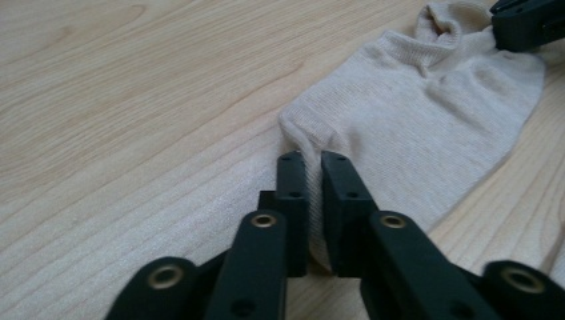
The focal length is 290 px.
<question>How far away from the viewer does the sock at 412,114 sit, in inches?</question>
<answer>It's about 4.8 inches away.</answer>
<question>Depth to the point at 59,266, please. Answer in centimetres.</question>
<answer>That's 9.9 centimetres.</answer>
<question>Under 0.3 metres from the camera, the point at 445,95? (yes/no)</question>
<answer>yes</answer>
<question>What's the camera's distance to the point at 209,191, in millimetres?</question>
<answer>115 millimetres, roughly.</answer>
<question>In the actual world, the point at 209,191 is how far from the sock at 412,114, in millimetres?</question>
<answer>Roughly 90 millimetres in a straight line.</answer>
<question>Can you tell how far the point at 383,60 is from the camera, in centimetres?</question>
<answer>It's about 14.9 centimetres away.</answer>
